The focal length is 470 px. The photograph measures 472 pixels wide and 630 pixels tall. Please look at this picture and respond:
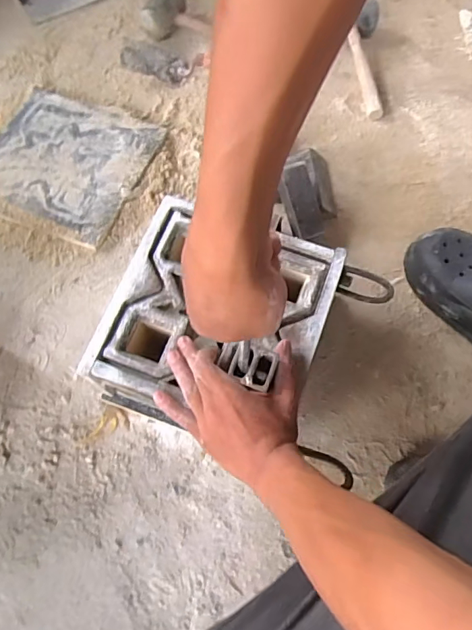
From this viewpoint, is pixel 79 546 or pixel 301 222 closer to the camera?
pixel 79 546

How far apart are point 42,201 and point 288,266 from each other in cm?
41.0

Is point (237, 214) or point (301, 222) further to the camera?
point (301, 222)

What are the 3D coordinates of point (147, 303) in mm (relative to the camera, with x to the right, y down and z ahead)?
(-98, -12, 517)

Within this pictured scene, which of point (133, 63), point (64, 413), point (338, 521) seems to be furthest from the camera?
point (133, 63)

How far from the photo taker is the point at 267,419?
435mm

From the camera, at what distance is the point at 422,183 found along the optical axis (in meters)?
0.754

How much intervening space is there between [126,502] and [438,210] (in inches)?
24.40

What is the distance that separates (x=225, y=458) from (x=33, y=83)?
738 millimetres

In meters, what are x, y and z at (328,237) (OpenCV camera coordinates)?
(0.137, -0.115, 0.702)

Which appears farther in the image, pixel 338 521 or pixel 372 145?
pixel 372 145

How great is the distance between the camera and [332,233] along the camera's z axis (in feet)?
2.311

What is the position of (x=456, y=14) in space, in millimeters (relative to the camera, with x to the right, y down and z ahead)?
(458, -625, 977)

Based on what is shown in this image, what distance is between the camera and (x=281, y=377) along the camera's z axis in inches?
18.12

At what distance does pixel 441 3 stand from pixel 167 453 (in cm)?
105.2

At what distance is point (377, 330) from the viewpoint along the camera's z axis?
25.88 inches

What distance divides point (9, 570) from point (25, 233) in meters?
0.450

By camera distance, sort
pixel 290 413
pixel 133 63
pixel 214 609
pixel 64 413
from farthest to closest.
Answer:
1. pixel 133 63
2. pixel 64 413
3. pixel 214 609
4. pixel 290 413

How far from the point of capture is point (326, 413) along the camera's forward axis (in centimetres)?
61.2

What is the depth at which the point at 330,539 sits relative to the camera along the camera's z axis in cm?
26.0

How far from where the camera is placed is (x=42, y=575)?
0.542 metres

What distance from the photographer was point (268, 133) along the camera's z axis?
0.194 metres
